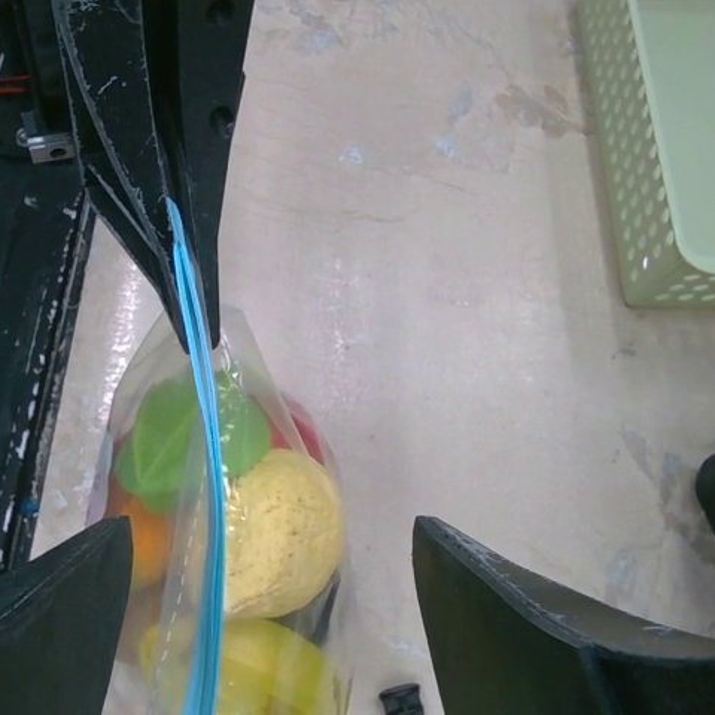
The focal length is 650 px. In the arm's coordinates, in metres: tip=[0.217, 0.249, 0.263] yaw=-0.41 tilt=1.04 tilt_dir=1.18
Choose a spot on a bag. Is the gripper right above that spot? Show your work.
Bag: at (276, 624)
Going straight down, the gripper lands at: (278, 544)
Gap right in the image ≈ -0.001 m
Gap up in the image ≈ -0.033 m
Image right, in the arm's axes = (cos(yaw), sin(yaw)) = (cos(-0.41), sin(-0.41)) = (0.917, -0.399)
Image up, in the arm's axes = (-sin(yaw), cos(yaw)) = (0.399, 0.917)
Move = gap right × image right + gap up × image up = -0.001 × (0.917, -0.399) + (-0.033) × (0.399, 0.917) = (-0.014, -0.030) m
Target = tip + move = (0.217, 0.249) + (-0.014, -0.030) = (0.203, 0.219) m
Length of the move = √((-0.014)² + (-0.030)²) = 0.033 m
Lined up (within 0.02 m)? 0.033 ≥ 0.02, so no
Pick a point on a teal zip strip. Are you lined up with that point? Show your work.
Teal zip strip: at (206, 656)
Going straight down, the gripper lands at: (278, 544)
Gap right in the image ≈ -0.019 m
Gap up in the image ≈ -0.032 m
Image right, in the arm's axes = (cos(yaw), sin(yaw)) = (cos(-0.41), sin(-0.41)) = (0.917, -0.399)
Image up, in the arm's axes = (-sin(yaw), cos(yaw)) = (0.399, 0.917)
Move = gap right × image right + gap up × image up = -0.019 × (0.917, -0.399) + (-0.032) × (0.399, 0.917) = (-0.030, -0.022) m
Target = tip + move = (0.217, 0.249) + (-0.030, -0.022) = (0.187, 0.227) m
Length of the move = √((-0.030)² + (-0.022)²) = 0.037 m
Lined up (within 0.02 m)? 0.037 ≥ 0.02, so no
